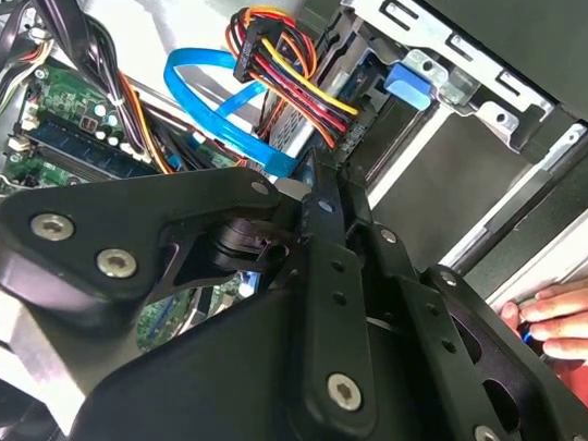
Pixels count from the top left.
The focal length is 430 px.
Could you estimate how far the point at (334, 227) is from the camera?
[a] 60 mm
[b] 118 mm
[b]
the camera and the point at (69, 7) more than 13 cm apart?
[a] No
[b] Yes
[b]
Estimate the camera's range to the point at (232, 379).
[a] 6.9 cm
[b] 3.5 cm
[a]
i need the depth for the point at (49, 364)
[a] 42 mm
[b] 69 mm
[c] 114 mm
[b]
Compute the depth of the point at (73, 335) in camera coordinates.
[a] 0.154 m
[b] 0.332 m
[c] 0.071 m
[c]
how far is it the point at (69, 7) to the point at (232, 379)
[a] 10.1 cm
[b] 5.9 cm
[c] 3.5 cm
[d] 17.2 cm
[d]
